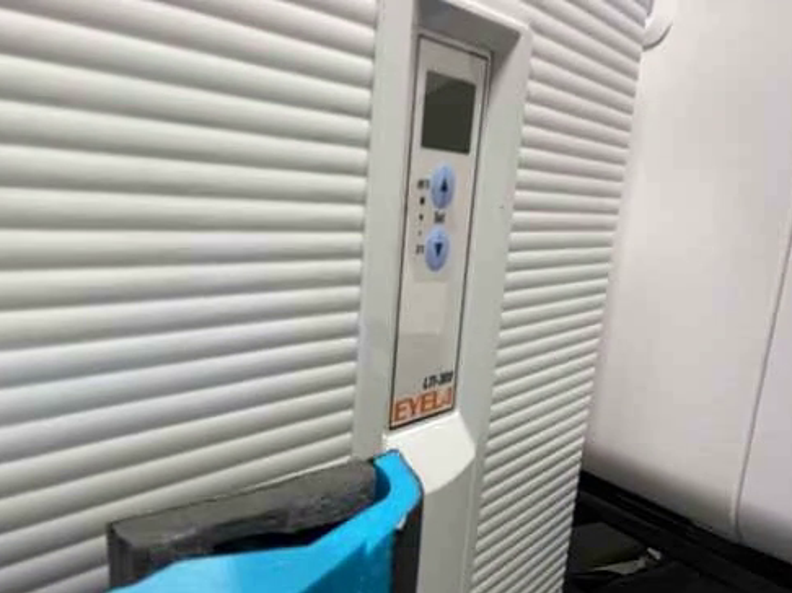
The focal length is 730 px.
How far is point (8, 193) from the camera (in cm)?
13.6
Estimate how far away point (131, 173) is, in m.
0.151
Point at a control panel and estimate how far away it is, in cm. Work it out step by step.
Position in the image: (440, 245)
Edges: (421, 417), (454, 47)
Apparent span = √((454 − 421)² + (417 − 47)²) = 371 px
True span ≈ 11.4 cm
Distance = focal length × true span ÷ apparent span = 730 × 11.4 ÷ 371 = 22.4 cm
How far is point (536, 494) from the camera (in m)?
0.327
